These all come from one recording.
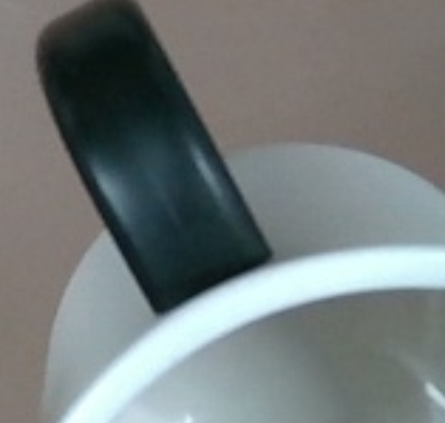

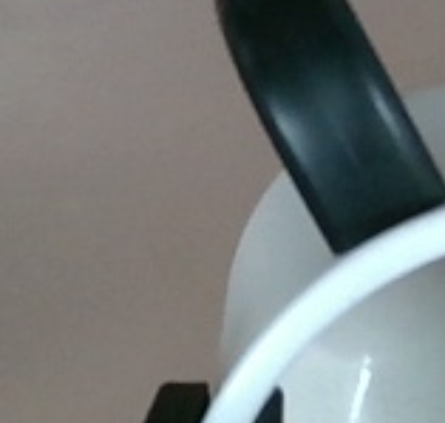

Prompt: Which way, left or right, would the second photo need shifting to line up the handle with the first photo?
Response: left

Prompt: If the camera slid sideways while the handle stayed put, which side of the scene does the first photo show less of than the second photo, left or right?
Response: left

